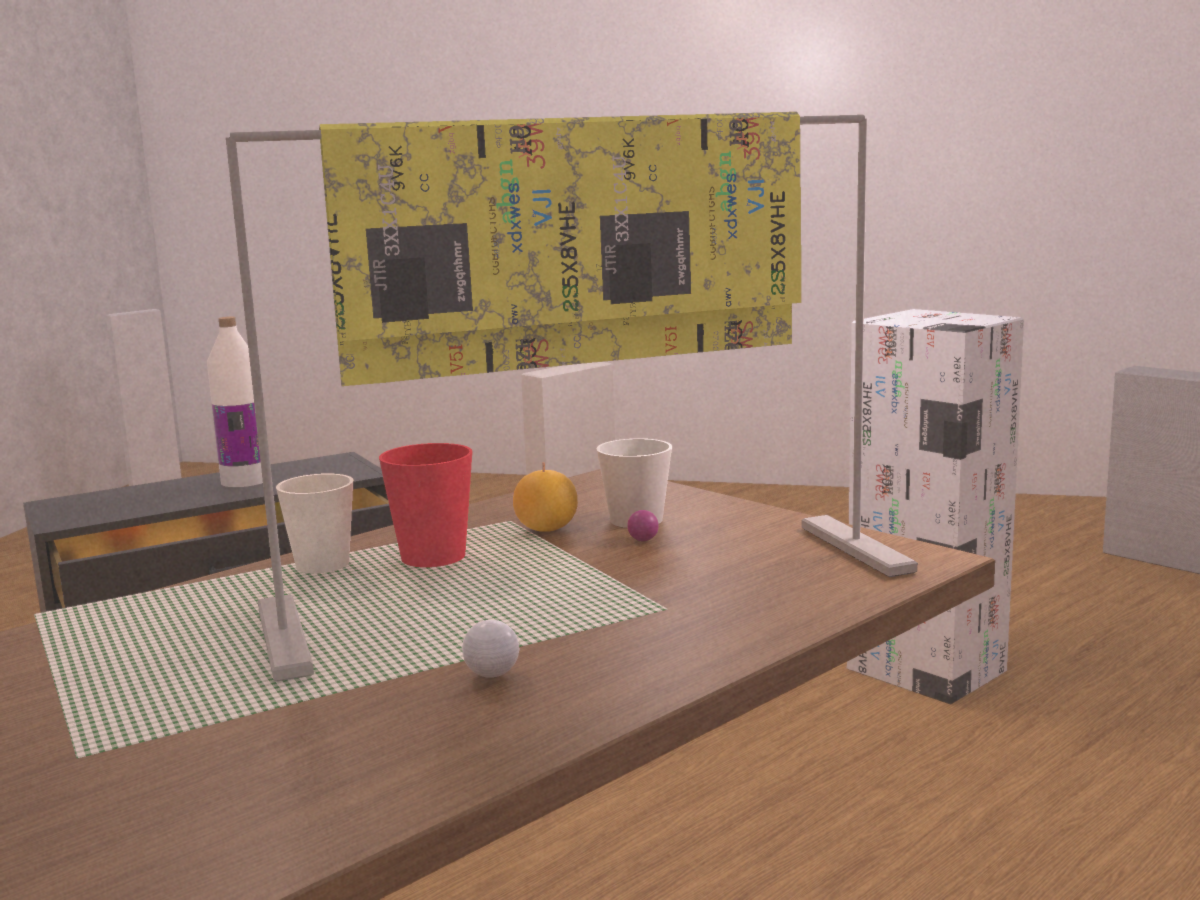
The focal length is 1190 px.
Query: Seen from the camera, which is farther off, the cup at pixel (318, 520) or the ball at pixel (490, 648)?
Result: cup
Query: I want to know how far point (580, 374) is from the camera. Report lengths in m. Roughly is fine. Number only.
Result: 3.6
Query: how much farther is point (168, 174) compared to point (344, 655)
Report lengths in m. Roughly is fine. Number only.
Result: 3.9
Query: hey which is further back, point (380, 354) or point (1050, 10)
Result: point (1050, 10)
